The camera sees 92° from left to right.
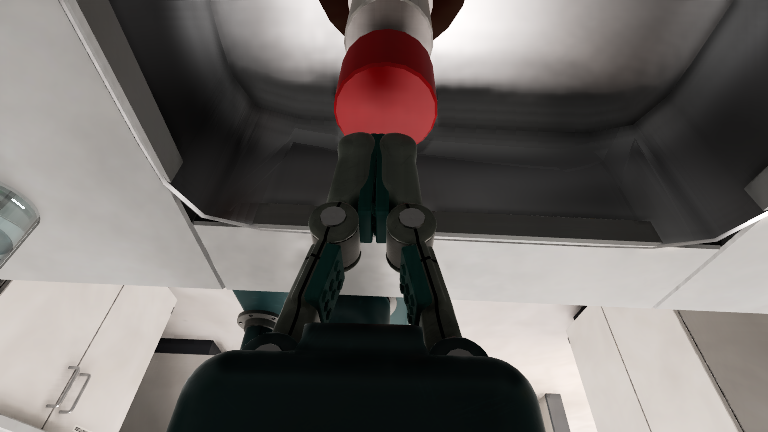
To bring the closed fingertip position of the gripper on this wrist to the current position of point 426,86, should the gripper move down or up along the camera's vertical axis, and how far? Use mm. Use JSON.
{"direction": "up", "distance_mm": 33}

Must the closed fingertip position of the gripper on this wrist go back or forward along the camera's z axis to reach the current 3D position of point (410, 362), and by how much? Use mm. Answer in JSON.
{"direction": "back", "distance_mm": 60}

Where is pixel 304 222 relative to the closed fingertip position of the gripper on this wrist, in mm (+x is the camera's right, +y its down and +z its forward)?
(-78, 20, 262)

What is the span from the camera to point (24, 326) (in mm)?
1189

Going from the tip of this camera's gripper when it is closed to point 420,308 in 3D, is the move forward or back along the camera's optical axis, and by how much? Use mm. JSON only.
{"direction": "back", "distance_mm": 38}

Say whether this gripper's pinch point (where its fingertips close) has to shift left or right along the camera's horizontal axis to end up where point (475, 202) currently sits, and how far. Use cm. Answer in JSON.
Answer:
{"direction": "right", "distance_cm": 10.4}

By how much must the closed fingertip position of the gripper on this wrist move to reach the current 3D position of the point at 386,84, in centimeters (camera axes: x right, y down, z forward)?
(0.3, -3.3, 1.5)

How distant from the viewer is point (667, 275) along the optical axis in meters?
0.42

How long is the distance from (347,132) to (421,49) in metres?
0.04

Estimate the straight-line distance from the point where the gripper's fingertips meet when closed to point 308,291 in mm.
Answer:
50

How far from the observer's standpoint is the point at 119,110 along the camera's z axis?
27.9 cm

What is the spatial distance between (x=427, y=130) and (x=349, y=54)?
1.69 inches

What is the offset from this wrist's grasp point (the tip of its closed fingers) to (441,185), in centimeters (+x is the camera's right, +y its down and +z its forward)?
(6.9, -2.1, 31.4)

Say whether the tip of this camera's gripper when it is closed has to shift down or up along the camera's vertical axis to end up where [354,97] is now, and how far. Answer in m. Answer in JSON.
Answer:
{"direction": "up", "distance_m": 0.030}

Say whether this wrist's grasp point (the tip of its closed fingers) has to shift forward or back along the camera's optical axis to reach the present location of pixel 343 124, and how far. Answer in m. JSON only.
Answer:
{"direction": "forward", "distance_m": 0.029}

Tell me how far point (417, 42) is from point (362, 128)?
0.04 metres

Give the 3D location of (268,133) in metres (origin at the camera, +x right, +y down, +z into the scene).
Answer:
(-0.145, -0.103, 0.470)

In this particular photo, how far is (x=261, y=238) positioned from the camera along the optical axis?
0.39 metres

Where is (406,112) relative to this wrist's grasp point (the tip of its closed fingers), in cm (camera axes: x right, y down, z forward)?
(1.1, -2.6, 2.4)

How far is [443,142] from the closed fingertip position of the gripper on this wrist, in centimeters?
38.7
